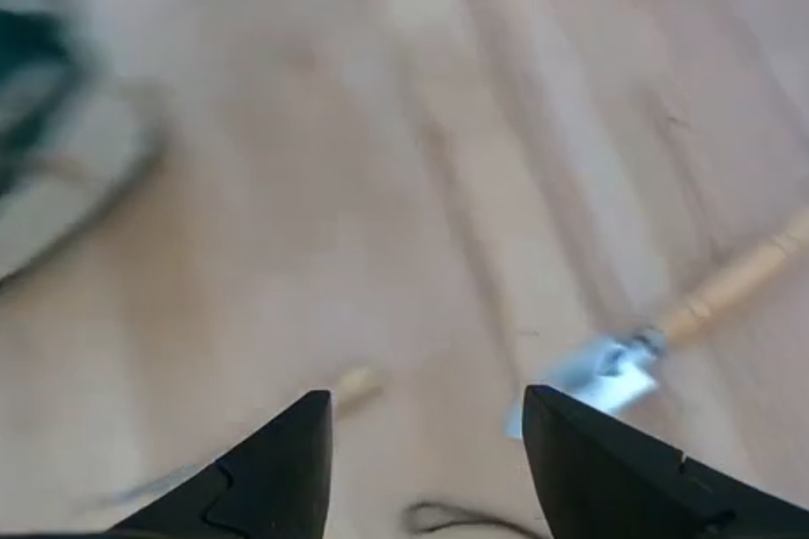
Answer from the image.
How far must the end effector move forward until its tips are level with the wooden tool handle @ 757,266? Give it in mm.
Roughly 166 mm.
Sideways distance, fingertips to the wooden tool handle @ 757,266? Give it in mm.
From here, 176 mm to the right.
